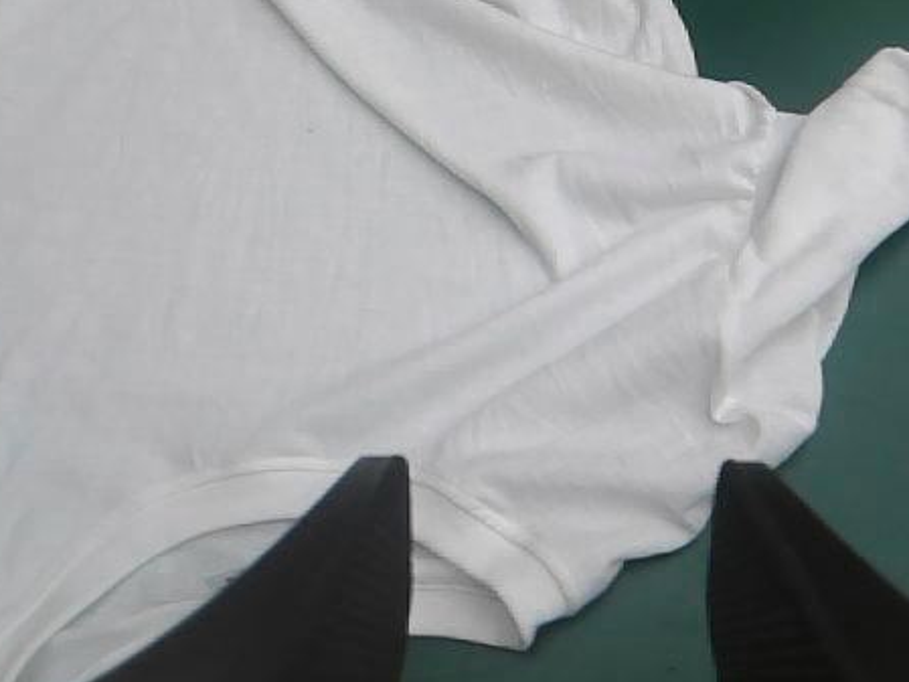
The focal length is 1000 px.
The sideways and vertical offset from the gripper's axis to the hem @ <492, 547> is 2.2 centimeters to the left and 14.3 centimeters down.
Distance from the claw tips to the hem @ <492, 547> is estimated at 23.8 centimeters.
